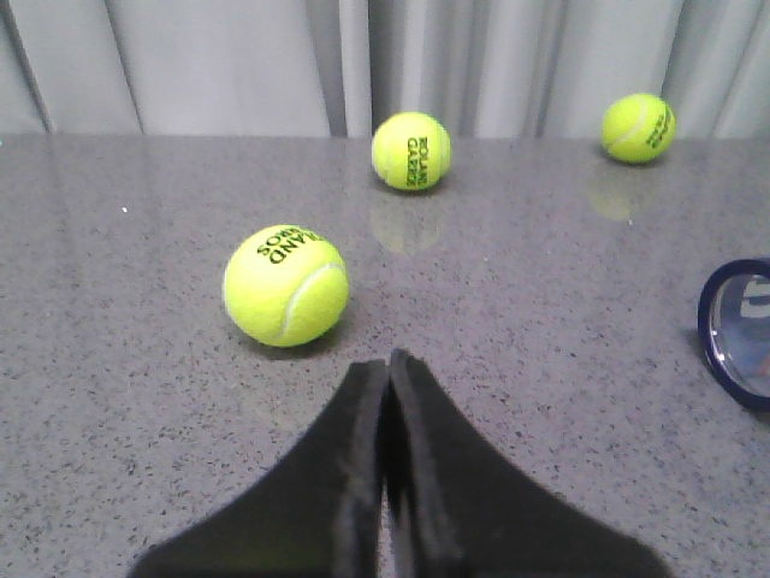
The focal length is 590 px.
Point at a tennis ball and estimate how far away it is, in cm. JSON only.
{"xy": [284, 283], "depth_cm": 30.1}
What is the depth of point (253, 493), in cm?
7.1
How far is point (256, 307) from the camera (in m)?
0.305
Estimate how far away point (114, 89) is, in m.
0.601
